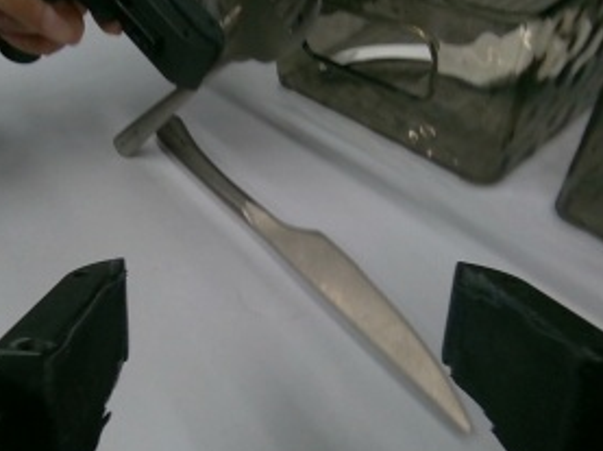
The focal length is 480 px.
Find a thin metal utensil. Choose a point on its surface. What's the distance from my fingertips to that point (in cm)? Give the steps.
Where the fingertips would meet: pixel (276, 280), depth ≈ 11.2 cm
Thin metal utensil: pixel (321, 262), depth ≈ 20.1 cm
Ahead = object depth - fingertip depth = 20.1 - 11.2 = 8.9 cm
Right of the fingertips ≈ 2.6 cm
Down from the fingertips ≈ -0.2 cm
Distance = sqrt(ahead^2 + right^2 + down^2) = sqrt(8.9^2 + 2.6^2 + (-0.2)^2) = 9.3 cm
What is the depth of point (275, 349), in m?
0.182
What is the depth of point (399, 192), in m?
0.219
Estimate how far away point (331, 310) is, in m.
0.188
